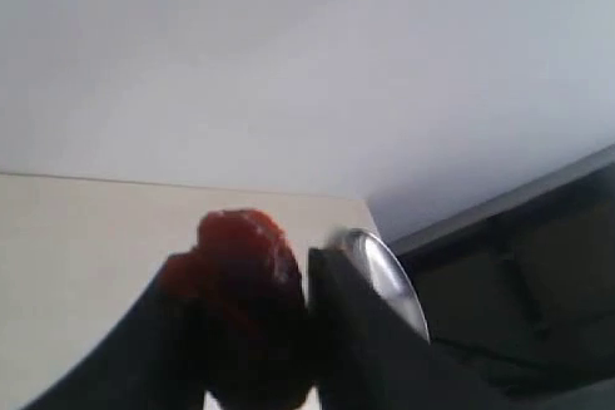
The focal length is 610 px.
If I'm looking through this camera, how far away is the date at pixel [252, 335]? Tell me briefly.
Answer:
Maybe 10.4 centimetres.
